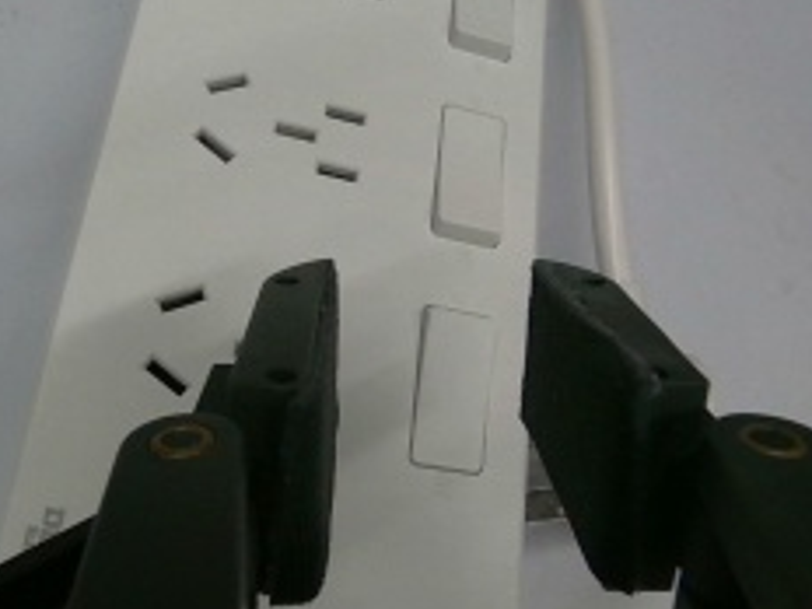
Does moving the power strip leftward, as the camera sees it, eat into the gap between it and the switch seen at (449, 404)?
No.
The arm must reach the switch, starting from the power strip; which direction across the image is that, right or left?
Right.
